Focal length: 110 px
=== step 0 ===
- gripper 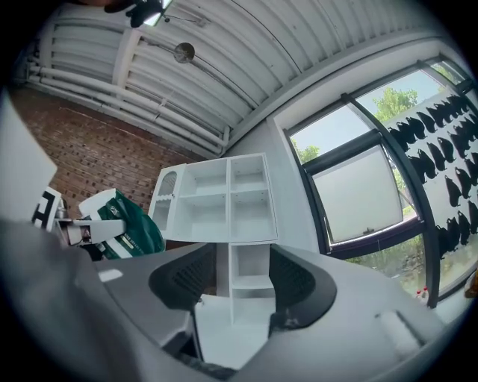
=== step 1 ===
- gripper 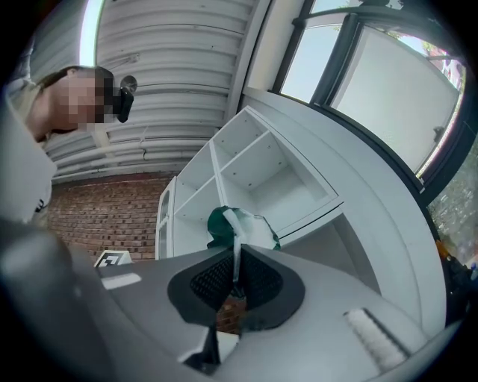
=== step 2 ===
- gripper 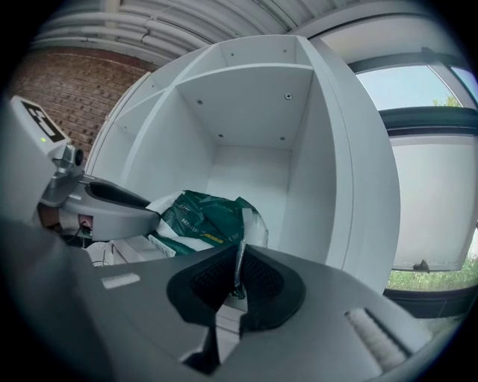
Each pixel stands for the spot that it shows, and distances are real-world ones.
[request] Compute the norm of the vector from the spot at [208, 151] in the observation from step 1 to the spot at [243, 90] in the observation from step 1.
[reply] 97.5 cm
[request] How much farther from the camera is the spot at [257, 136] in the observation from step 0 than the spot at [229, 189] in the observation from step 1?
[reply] 93.3 cm
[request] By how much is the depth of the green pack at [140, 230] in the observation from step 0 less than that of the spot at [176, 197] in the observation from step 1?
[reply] 54.5 cm
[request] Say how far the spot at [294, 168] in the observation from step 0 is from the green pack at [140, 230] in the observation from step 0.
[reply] 103.1 cm
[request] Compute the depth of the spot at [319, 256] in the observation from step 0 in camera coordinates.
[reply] 5.6 cm
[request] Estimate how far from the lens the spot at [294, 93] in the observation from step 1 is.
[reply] 80.2 cm
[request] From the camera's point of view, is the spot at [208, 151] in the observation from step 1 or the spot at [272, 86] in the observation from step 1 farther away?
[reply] the spot at [272, 86] in the observation from step 1
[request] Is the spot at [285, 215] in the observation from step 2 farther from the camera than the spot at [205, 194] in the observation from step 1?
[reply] no
